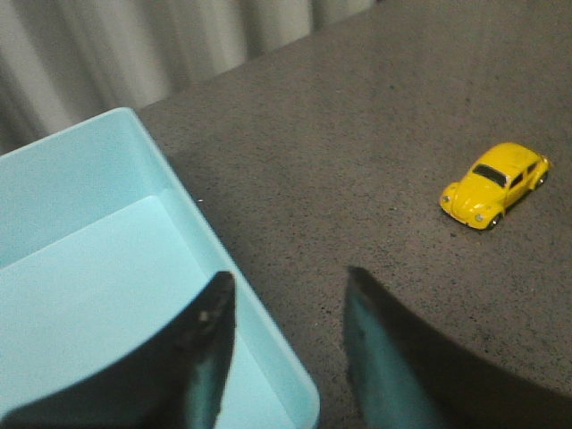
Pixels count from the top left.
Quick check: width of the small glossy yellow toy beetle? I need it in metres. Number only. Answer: 0.05
